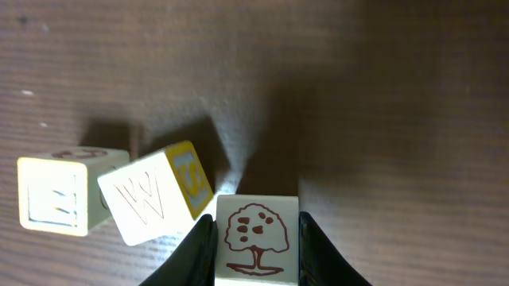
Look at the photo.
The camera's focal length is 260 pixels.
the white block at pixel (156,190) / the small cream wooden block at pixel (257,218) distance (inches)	1.6
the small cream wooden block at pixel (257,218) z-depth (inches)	3.6
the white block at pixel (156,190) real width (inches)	1.6
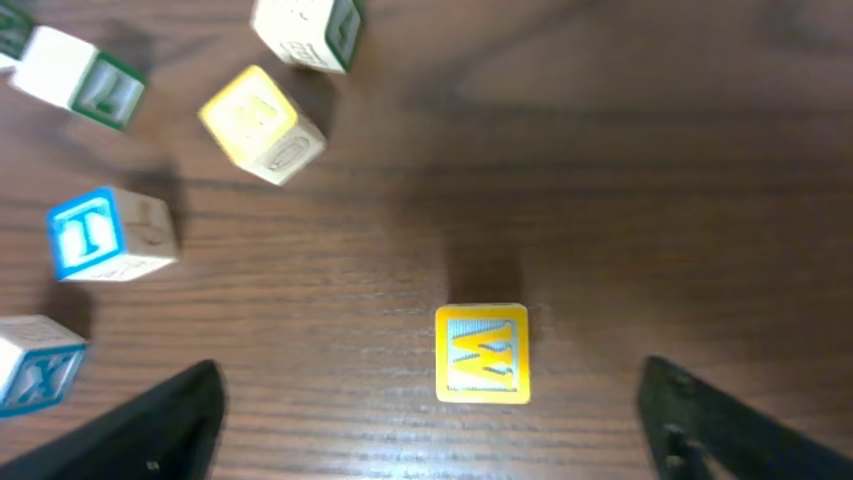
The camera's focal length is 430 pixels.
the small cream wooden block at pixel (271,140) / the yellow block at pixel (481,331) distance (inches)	4.0
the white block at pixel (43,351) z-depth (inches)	7.0
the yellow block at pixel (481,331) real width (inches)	1.1
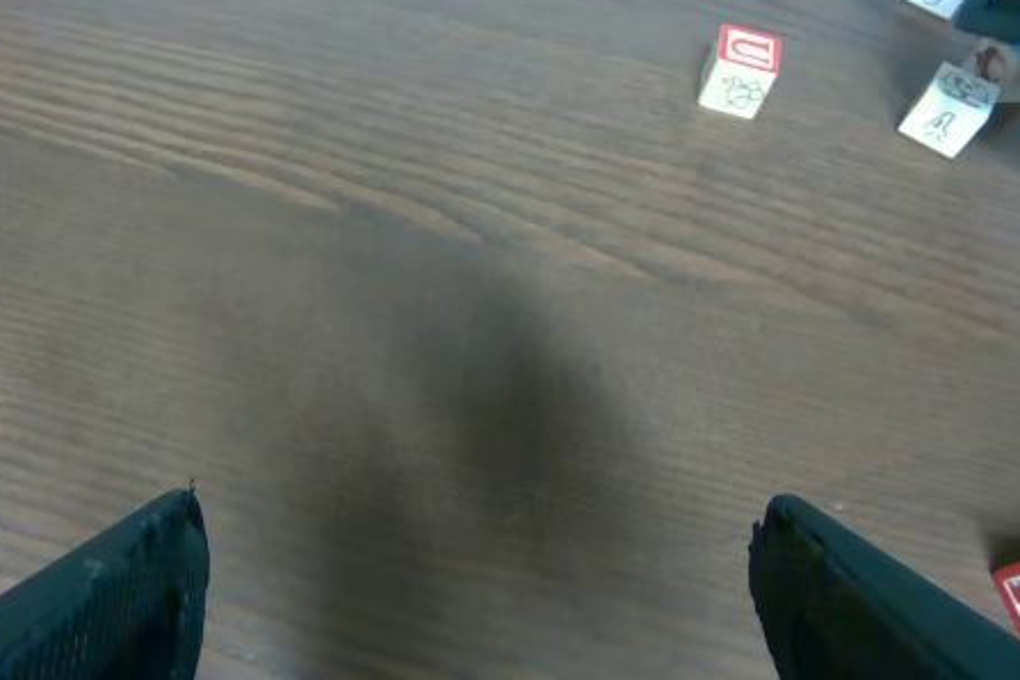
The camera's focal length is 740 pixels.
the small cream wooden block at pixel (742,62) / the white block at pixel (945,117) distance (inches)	4.3
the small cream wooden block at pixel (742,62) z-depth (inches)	14.0
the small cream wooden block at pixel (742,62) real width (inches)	1.2
